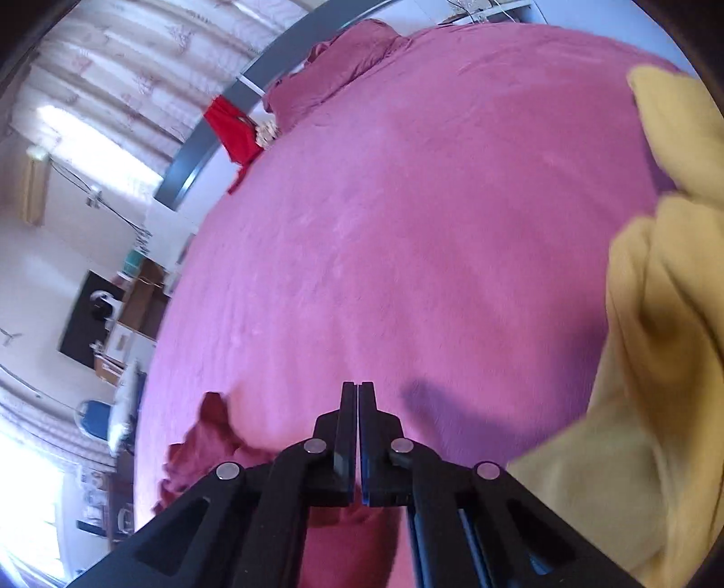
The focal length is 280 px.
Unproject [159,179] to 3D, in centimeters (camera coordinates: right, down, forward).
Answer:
(-132.1, -91.5, 135.0)

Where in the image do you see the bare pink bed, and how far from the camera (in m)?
(407, 225), 0.194 m

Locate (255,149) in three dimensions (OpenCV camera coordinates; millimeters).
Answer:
(-526, -864, 1191)

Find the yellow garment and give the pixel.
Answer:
(670,362)

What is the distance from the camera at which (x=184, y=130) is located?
1165 mm

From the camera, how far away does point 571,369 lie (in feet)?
0.298

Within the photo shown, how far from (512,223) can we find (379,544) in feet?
0.628

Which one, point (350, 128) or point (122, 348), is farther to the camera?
point (122, 348)

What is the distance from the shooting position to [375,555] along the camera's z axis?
0.354ft

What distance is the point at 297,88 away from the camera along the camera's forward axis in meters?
0.978

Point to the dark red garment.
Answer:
[204,434]

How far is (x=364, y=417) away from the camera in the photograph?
9.3cm

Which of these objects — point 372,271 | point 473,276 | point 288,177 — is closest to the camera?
point 473,276

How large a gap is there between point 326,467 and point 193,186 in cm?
197.2

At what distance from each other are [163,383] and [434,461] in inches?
28.74

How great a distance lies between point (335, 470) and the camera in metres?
0.069

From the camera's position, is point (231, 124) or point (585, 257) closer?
point (585, 257)

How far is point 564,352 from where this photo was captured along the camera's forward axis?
0.097 metres

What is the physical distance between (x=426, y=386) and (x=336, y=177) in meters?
0.282

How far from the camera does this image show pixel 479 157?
6.69 inches
